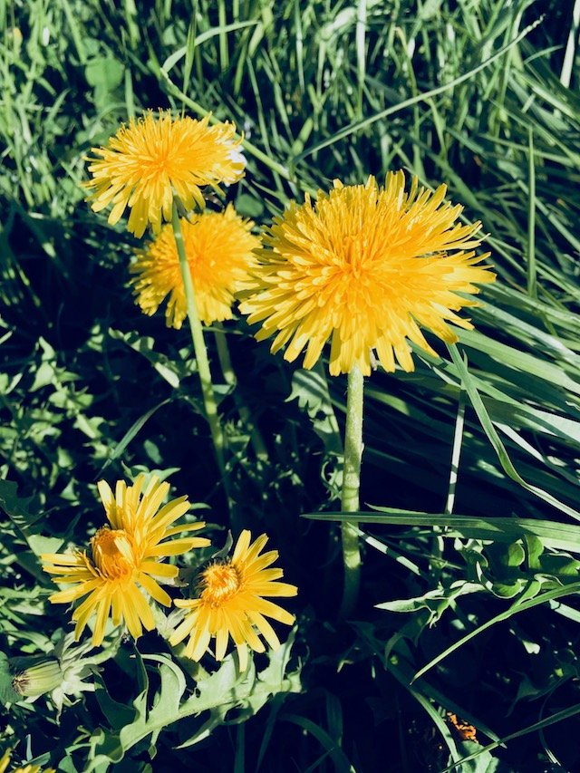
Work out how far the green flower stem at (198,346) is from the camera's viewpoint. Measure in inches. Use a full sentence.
The z-distance from the camera to the green flower stem at (198,346) is 10.1 inches.

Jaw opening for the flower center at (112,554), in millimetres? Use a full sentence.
The real width of the flower center at (112,554) is roughly 11 millimetres.

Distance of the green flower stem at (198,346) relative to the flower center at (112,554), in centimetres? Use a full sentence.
The actual distance between the flower center at (112,554) and the green flower stem at (198,346) is close to 5.9 centimetres.

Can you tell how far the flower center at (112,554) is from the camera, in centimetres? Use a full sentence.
The distance from the camera to the flower center at (112,554) is 22.0 centimetres.

